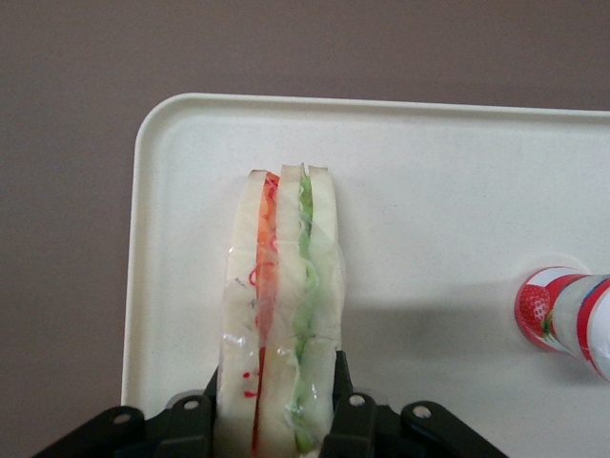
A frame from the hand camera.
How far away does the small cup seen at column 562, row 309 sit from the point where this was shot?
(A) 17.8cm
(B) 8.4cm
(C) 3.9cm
A
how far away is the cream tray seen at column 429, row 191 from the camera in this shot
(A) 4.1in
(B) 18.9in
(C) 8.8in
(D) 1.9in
C
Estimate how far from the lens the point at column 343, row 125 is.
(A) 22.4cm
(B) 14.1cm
A
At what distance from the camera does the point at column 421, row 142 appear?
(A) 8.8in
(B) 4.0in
A
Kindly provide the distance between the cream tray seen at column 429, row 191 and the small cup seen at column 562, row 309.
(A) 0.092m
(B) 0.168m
A
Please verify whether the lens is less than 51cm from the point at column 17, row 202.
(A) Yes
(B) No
A
